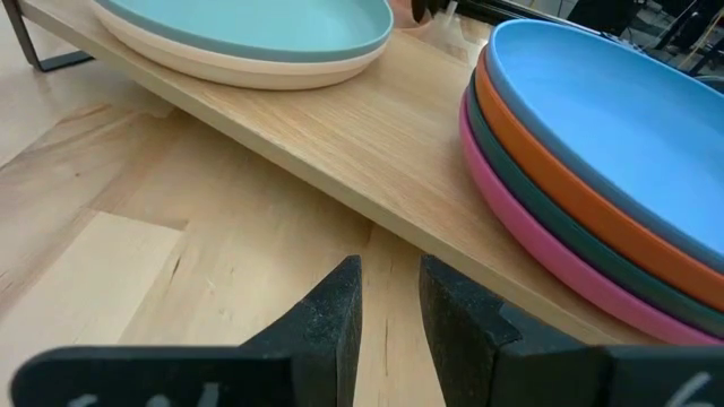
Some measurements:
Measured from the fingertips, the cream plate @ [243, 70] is 0.132 metres away.
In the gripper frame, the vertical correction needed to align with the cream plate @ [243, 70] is 0.055 metres up.
